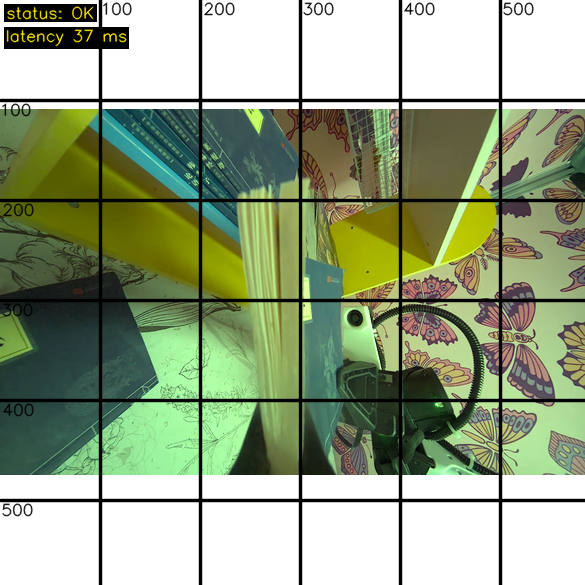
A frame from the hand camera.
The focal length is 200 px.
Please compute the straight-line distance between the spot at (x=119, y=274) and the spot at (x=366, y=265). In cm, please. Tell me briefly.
It comes to 48.4 cm.
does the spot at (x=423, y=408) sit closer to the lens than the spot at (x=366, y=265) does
Yes
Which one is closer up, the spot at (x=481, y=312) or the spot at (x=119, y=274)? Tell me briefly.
The spot at (x=119, y=274) is closest.
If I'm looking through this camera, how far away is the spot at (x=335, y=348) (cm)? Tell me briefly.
The spot at (x=335, y=348) sits about 20.2 cm away.
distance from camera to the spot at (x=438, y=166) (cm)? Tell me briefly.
It's 28.4 cm away.
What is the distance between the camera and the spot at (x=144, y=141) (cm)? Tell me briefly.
Looks like 15.2 cm.
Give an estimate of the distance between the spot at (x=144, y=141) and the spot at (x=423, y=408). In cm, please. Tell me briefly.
40.2 cm or so.
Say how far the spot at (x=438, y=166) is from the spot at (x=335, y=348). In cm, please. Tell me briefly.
It's about 28.2 cm.
